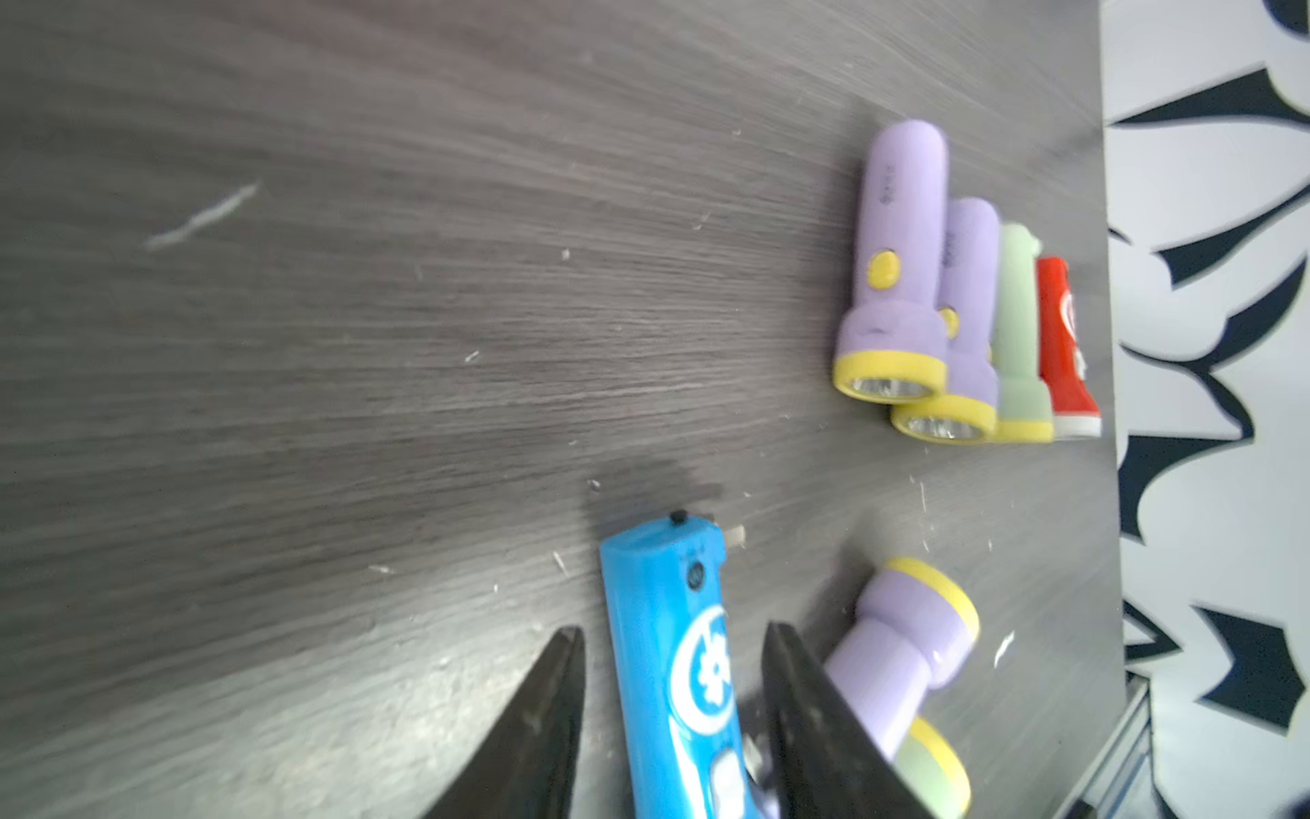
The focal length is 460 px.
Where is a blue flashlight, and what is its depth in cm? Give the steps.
Position in the image: (662, 561)
Opposite edges: (617, 677), (729, 663)
Span in the image = √((729 - 617)² + (677 - 663)²) = 113 px
Physical span ≈ 3.2 cm
Depth = focal length · physical span / span in the image = 460 · 3.2 / 113 = 13.0 cm
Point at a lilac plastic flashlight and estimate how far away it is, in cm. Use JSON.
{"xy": [889, 365], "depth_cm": 18.9}
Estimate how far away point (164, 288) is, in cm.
9.8
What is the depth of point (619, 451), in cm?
15.7
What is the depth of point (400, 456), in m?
0.121
